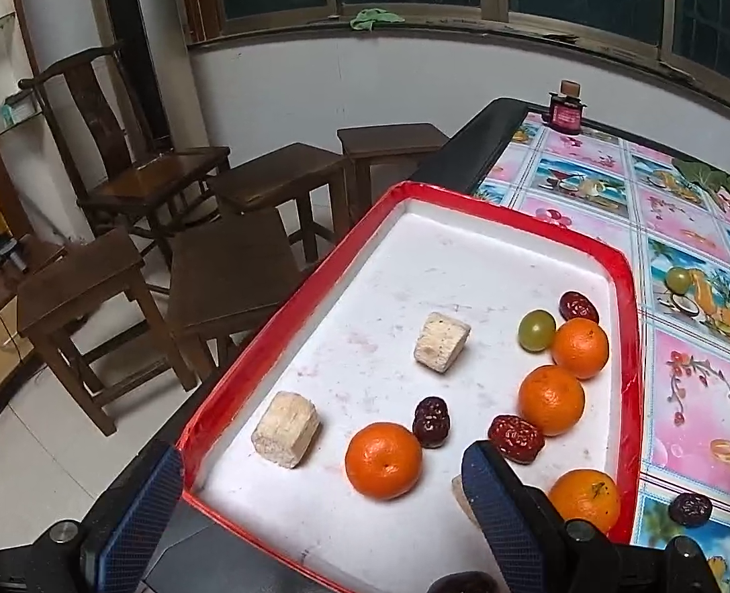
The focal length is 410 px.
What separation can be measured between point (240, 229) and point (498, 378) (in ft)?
2.672

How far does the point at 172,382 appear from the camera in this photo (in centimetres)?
118.3

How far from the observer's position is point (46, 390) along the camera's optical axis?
1.150 metres

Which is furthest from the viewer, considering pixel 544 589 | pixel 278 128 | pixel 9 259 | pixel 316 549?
pixel 278 128

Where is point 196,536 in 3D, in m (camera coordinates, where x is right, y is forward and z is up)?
(-0.080, 0.163, -0.116)

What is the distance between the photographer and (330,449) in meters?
0.198

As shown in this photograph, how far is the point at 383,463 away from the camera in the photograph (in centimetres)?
16.3

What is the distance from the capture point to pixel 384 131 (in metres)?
1.444

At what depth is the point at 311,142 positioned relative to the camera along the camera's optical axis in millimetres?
1761

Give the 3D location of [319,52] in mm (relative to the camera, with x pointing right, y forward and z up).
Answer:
(-158, 1460, 993)

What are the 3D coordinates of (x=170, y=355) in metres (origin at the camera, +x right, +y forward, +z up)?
(-0.546, 1.068, -0.160)

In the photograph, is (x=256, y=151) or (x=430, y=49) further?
(x=256, y=151)

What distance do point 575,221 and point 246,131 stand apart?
5.942 feet

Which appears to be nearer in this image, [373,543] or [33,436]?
[373,543]

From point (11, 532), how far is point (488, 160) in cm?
150.2

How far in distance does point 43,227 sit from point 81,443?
1075 millimetres

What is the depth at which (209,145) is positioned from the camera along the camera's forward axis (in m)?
1.977

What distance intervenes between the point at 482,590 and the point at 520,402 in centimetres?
9.9

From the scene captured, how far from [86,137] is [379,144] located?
42.36 inches

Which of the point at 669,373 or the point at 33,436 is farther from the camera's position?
the point at 33,436

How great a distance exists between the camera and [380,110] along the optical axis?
60.55 inches

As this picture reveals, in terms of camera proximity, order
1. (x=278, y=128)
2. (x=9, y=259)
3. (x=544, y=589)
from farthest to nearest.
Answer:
1. (x=278, y=128)
2. (x=9, y=259)
3. (x=544, y=589)

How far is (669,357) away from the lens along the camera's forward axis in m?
0.249
